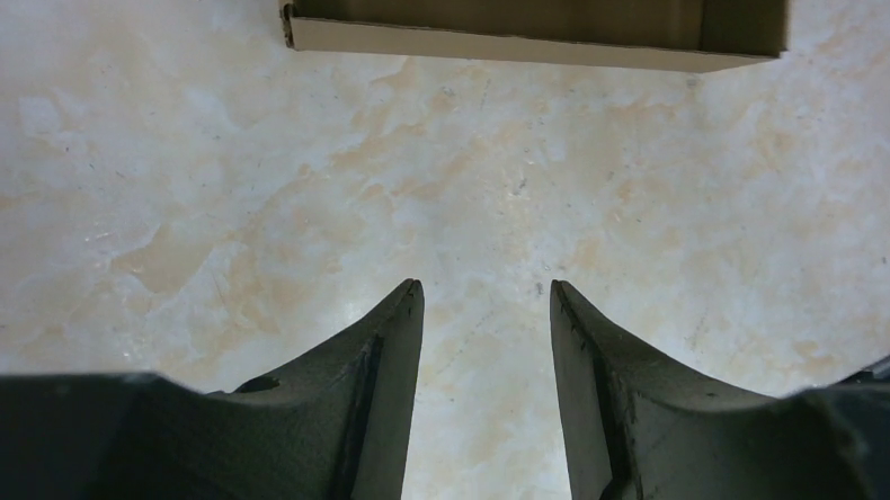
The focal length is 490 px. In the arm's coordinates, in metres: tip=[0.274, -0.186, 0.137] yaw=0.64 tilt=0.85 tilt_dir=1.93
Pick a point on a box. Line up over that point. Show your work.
Box: pixel (665, 15)
Spot straight below the gripper: (415, 251)
Offset right in the image ≈ 0.159 m
Offset up in the image ≈ 0.146 m
Image right, in the arm's axes = (cos(yaw), sin(yaw)) = (cos(0.64), sin(0.64)) = (0.802, 0.597)
Image up, in the arm's axes = (-sin(yaw), cos(yaw)) = (-0.597, 0.802)
Move = offset right × image right + offset up × image up = 0.159 × (0.802, 0.597) + 0.146 × (-0.597, 0.802) = (0.040, 0.212) m
Goal = tip + move = (0.274, -0.186) + (0.040, 0.212) = (0.314, 0.026) m
Distance to move = √(0.040² + 0.212²) = 0.216 m
Lined up before the move (within 0.02 m)? 0.216 ≥ 0.02, so no
